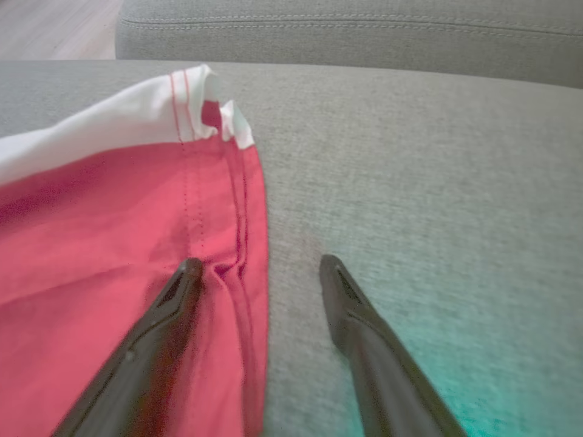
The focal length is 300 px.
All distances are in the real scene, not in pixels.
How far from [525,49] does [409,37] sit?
98 mm

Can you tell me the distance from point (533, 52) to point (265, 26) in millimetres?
238

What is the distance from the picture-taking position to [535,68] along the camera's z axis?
28.7cm

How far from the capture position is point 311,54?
30.8 centimetres

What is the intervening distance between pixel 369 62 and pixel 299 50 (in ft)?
0.22

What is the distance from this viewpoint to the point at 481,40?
11.16 inches

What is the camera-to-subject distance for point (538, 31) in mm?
277

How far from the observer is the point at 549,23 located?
0.28 metres

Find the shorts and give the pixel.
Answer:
(48, 272)

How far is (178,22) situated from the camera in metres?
0.33

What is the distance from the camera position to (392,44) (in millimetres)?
293

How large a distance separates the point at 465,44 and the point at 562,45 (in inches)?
3.09

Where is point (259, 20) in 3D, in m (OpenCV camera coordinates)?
(-0.033, -0.194, 0.306)

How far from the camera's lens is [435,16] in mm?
282

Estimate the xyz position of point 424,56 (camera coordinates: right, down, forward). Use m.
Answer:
(0.118, -0.145, 0.294)
